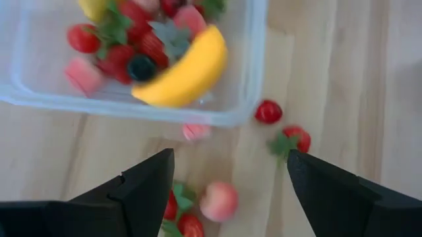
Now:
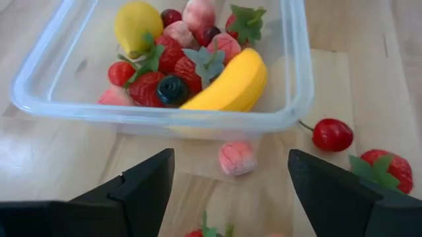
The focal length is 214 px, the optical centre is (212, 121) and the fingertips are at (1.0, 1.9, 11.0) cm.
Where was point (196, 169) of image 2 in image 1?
[163, 135]
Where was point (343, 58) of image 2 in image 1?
[290, 40]
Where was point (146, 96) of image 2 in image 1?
[116, 70]
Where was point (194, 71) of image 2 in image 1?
[162, 50]
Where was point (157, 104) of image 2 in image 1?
[127, 79]
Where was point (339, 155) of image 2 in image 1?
[270, 126]
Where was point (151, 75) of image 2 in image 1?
[121, 50]
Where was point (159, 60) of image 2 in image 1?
[126, 32]
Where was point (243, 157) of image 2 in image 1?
[202, 132]
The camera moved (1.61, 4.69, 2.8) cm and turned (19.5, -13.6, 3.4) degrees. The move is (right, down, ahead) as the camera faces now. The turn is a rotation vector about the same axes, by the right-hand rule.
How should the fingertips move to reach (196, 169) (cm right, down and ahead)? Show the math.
In image 1: (163, 135)
Lens distortion: small
With the camera's turn undone = (163, 135) rotated by (-19.5, 13.6, -3.4) degrees = (216, 213)
Shift in y = 213 - 169 = 44 px
Pixels from centre = 213 - 121 = 92 px
Depth = (focal length × move down - pixels from centre × move ahead) / shift = (214 × 4.69 - 92 × 2.8) / 44 = (1003.66 - 257.6) / 44 = 746.06 / 44 = 17.0 cm
Right of the camera = (x - centre x) × depth / focal length = (196 - 212) × 17.0 / 214 = -1.3 cm
Down from the camera = (y - centre y) × depth / focal length = (169 - 121) × 17.0 / 214 = 3.8 cm
From the fingertips = (right, down, depth) - fingertips = (-1.3, 3.8, 17.0) - (1.0, 1.9, 11.0) = (-2.3, 1.9, 6.0) cm
Between the fingers? no
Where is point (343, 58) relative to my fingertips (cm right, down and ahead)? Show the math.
In image 1: (290, 40)
Lens distortion: small
With the camera's turn undone = (290, 40) rotated by (-19.5, 13.6, -3.4) degrees = (343, 106)
Shift in y = 106 - 58 = 48 px
Pixels from centre = 106 - 121 = -15 px
Depth = (focal length × move down - pixels from centre × move ahead) / shift = (214 × 4.69 - (-15) × 2.8) / 48 = (1003.66 - (-42)) / 48 = 1045.66 / 48 = 21.8 cm
Right of the camera ≈ 13.5 cm
Down from the camera ≈ -6.5 cm
From the fingertips = (right, down, depth) - fingertips = (13.5, -6.5, 21.8) - (1.0, 1.9, 11.0) = (12.5, -8.4, 10.8) cm
Between the fingers? no
